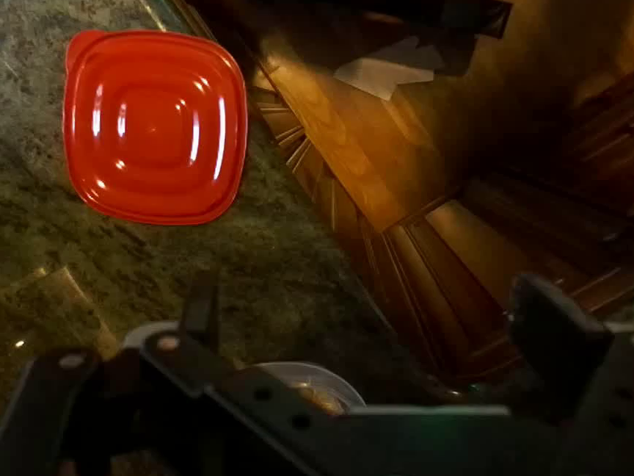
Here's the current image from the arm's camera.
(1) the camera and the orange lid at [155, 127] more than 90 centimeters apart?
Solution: Nope
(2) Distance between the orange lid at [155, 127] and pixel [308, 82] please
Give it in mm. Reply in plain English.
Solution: Measured point to point, the orange lid at [155, 127] and pixel [308, 82] are 837 millimeters apart.
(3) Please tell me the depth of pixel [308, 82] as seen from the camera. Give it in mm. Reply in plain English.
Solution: Pixel [308, 82] is at a depth of 1240 millimeters.
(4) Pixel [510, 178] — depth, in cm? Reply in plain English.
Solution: In this image, the depth of pixel [510, 178] is roughly 107.1 centimeters.
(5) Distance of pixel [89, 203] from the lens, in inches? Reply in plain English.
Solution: Measured from the camera, pixel [89, 203] is 18.5 inches away.
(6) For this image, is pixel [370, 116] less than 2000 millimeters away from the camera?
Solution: Yep
